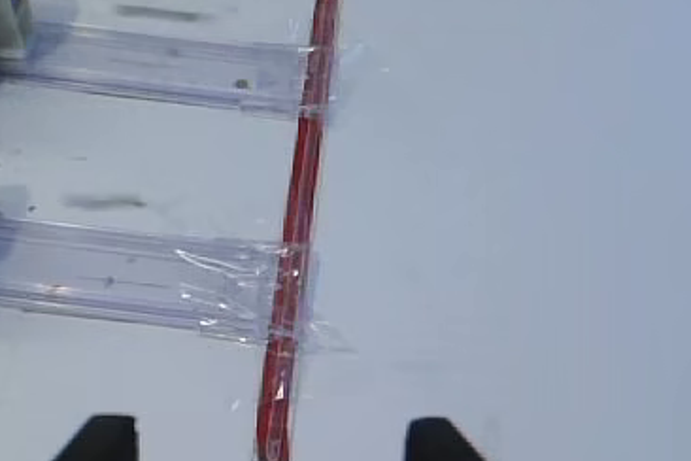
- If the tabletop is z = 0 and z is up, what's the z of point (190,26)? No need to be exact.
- Approx. 0.00 m
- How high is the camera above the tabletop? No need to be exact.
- Approx. 0.29 m
